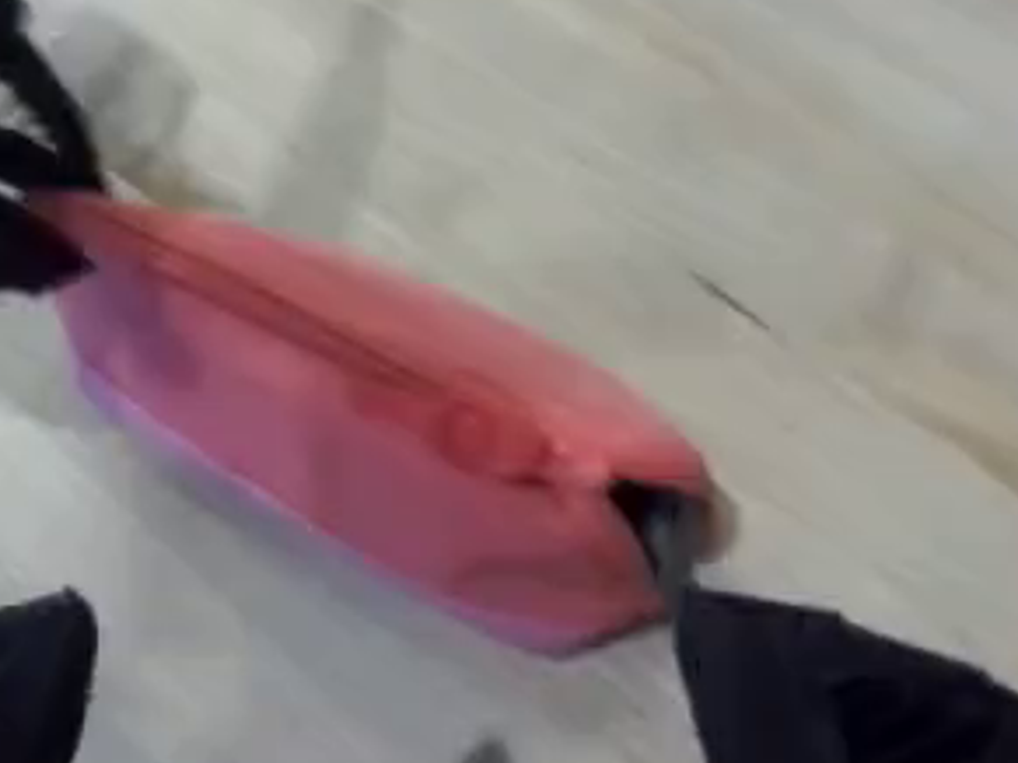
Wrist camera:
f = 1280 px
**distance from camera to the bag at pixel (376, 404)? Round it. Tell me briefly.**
34 centimeters, roughly.

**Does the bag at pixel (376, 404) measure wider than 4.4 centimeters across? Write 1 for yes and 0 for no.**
1

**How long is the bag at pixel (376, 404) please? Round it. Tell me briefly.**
It measures roughly 20 centimeters.

